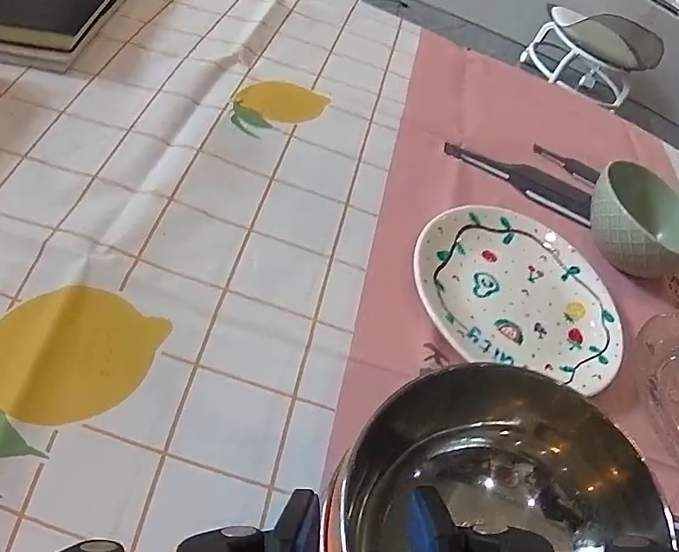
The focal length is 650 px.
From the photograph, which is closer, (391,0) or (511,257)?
(511,257)

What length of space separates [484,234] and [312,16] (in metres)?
0.275

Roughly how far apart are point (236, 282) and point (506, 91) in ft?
1.172

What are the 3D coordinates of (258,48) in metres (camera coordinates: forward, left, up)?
(0.483, 0.064, 0.179)

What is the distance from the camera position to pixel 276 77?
18.28 inches

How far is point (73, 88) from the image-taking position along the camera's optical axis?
0.393 m

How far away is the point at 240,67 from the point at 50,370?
27.7 centimetres

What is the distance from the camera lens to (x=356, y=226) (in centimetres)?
38.7

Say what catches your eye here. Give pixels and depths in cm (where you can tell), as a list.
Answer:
- lemon-checked cloth [67, 257]: 30.7 cm
- green bowl [650, 218]
- steel bowl [499, 473]

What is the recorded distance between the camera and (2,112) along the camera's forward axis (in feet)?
1.188

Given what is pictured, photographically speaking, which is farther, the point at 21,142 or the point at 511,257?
the point at 511,257

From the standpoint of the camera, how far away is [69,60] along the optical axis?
401mm

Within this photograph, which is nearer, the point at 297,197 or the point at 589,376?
the point at 589,376

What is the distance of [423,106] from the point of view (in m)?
0.497

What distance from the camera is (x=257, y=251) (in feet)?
1.149

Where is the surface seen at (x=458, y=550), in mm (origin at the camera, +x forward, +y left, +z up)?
(101, -20, -46)

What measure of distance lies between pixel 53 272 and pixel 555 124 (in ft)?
1.470

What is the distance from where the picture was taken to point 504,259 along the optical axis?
1.321 feet
